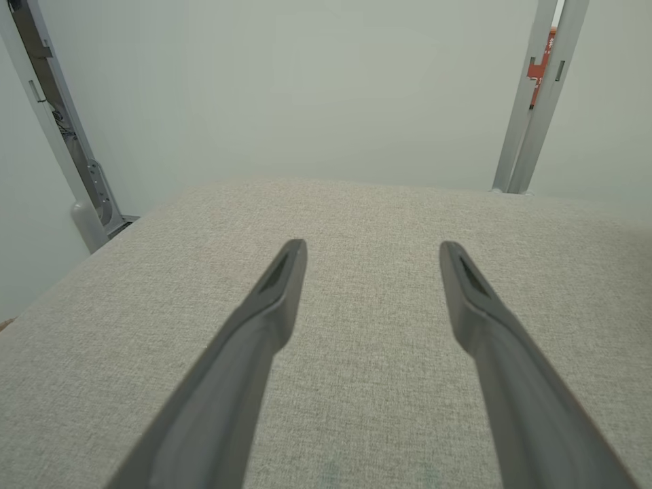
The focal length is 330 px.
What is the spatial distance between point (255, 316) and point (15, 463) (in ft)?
0.692

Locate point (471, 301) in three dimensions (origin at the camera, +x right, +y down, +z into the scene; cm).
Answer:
(3.5, 1.4, 7.8)

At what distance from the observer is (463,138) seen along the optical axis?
646 mm

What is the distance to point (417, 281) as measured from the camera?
266 millimetres

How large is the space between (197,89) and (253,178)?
36.4 cm

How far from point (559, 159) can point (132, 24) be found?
2.941 feet

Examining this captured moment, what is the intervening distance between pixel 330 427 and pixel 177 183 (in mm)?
818

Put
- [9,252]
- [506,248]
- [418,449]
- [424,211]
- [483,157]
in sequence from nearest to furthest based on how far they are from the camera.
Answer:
[418,449] < [506,248] < [424,211] < [9,252] < [483,157]

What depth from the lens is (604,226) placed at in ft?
1.064

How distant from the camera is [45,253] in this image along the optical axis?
62.3cm

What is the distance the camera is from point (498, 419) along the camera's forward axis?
0.209 feet

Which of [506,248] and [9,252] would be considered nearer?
[506,248]

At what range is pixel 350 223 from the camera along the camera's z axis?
0.343 metres

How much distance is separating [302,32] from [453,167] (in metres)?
0.398

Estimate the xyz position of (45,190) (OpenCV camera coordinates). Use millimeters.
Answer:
(-487, -95, 607)

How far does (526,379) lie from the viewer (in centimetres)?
5.9

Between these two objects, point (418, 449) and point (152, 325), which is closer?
point (418, 449)

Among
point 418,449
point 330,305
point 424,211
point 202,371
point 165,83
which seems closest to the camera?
point 202,371

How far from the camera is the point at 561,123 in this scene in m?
0.586

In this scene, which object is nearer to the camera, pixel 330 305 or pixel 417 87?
pixel 330 305

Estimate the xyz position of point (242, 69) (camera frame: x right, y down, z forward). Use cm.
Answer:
(-16.6, -35.1, 66.7)

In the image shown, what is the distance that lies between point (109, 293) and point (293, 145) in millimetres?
530

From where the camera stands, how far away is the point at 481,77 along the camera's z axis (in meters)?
0.577
